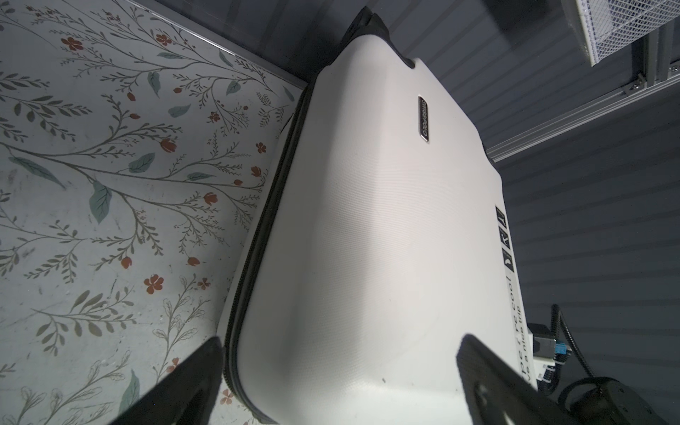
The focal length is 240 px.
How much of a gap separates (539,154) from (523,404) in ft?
2.93

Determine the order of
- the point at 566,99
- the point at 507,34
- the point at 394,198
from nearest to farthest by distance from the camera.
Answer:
1. the point at 394,198
2. the point at 507,34
3. the point at 566,99

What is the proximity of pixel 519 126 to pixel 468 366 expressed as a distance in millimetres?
842

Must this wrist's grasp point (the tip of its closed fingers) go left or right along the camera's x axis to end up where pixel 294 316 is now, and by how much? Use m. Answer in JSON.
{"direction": "left", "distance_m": 0.024}

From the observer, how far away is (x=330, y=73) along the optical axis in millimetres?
230

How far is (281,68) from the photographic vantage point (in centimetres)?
46.7

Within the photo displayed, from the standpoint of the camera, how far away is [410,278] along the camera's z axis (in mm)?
159

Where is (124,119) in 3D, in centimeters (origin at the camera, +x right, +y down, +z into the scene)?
(-24.3, -9.8, 26.7)

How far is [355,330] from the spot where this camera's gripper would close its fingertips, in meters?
0.04

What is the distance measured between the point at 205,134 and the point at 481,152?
1.223 ft

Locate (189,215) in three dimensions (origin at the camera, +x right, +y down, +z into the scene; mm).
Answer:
(-178, 4, 281)

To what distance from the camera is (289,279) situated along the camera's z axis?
0.475 feet

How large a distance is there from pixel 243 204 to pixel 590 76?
0.80m

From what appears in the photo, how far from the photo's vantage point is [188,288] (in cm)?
26.0

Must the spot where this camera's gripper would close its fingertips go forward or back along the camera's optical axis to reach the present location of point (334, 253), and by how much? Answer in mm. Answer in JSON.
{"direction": "forward", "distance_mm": 48}

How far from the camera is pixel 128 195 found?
0.822ft

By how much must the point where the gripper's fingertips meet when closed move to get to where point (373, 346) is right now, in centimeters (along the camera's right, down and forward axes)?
(1.9, 1.9, 3.9)

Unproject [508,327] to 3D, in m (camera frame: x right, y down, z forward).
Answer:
(0.166, 0.106, 0.235)

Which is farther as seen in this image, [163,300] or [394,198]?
[163,300]

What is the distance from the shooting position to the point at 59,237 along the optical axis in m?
0.21

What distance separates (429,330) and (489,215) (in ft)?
0.61

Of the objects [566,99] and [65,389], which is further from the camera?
[566,99]

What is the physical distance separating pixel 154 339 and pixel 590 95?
988 millimetres

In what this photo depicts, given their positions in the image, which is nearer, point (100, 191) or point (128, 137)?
point (100, 191)

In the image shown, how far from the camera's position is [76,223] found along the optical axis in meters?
0.22

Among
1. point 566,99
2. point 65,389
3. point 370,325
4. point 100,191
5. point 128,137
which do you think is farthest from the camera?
point 566,99

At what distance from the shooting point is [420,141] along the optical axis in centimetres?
21.6
